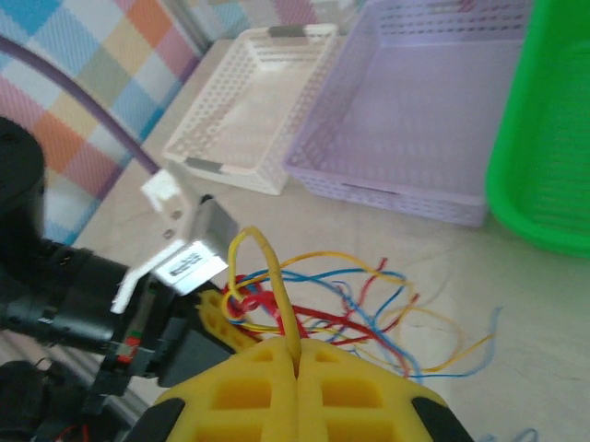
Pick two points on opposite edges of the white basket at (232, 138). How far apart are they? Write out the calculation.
Actual size ≈ 29.6 cm
Edges: (218, 182), (277, 27)
Apparent size = sqrt((277 - 218)^2 + (182 - 27)^2) = 166 px
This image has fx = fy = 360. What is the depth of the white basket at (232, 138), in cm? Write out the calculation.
Distance = focal length * actual size / apparent size = 360 * 29.6 / 166 = 64.2 cm
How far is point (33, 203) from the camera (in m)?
0.159
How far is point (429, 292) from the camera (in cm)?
40.8
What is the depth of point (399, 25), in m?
0.579
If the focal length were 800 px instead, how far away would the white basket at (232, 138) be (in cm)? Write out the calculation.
Distance = focal length * actual size / apparent size = 800 * 29.6 / 166 = 142.7 cm
